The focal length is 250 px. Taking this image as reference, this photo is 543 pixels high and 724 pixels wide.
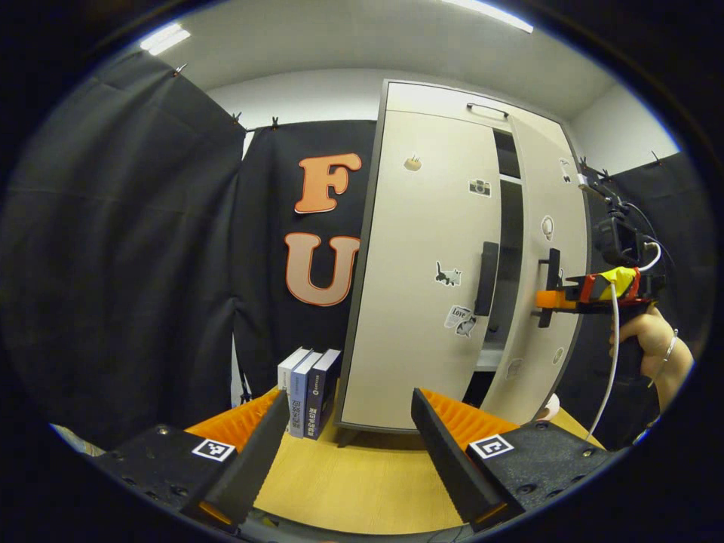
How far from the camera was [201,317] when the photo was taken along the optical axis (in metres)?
0.804

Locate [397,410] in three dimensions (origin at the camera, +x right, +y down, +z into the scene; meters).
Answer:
(0.081, 0.336, 0.432)

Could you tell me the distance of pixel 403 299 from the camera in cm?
43.2

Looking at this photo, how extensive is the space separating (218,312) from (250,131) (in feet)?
3.519

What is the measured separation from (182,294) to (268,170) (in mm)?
727

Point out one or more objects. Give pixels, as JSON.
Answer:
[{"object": "table", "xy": [351, 483]}]

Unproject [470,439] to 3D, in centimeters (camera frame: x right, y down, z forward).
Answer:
(5.1, 8.6, 7.6)

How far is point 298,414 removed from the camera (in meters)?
0.485

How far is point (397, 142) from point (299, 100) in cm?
103.6

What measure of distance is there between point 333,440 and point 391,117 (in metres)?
0.920

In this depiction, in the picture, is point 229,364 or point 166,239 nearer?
point 166,239

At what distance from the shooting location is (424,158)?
0.429 m

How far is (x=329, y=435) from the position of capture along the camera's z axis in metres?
0.509

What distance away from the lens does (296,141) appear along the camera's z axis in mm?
970

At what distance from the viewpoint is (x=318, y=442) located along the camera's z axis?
48.0cm

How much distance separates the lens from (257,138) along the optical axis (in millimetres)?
988

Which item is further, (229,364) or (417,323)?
(229,364)

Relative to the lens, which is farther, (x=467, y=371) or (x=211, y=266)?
(x=211, y=266)
